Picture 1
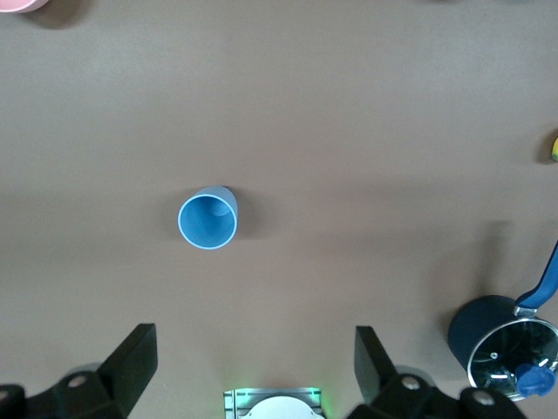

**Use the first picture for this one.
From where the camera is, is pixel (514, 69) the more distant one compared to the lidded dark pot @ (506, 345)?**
No.

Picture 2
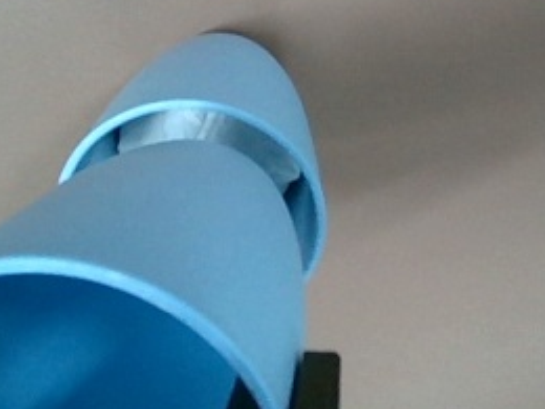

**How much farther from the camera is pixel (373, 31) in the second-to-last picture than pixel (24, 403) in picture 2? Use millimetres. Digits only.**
297

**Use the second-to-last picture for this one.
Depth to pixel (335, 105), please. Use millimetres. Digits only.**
514

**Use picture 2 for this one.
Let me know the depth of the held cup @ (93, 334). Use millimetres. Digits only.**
214

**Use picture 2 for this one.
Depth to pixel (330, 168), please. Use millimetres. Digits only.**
347

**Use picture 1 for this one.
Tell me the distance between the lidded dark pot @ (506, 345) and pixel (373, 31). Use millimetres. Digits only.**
577

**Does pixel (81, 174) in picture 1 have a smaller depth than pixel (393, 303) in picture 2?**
No.

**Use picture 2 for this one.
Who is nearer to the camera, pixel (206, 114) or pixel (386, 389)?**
pixel (206, 114)

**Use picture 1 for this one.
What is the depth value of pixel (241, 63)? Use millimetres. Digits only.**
492

